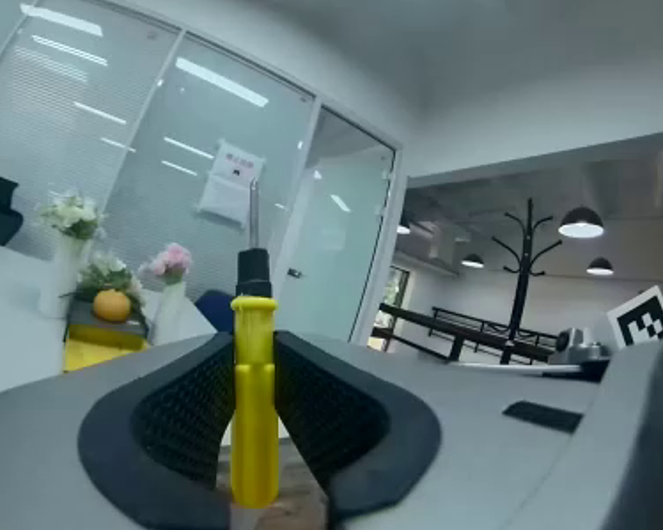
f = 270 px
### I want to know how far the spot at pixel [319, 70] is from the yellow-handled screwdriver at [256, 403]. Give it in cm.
235.9 centimetres

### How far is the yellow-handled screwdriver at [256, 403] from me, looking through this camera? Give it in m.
0.108 metres

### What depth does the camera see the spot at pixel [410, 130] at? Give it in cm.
249.9 centimetres

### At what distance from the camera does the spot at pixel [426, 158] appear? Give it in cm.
242.0 centimetres

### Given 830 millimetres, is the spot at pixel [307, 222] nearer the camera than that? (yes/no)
No

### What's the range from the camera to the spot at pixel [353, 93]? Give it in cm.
204.1 centimetres

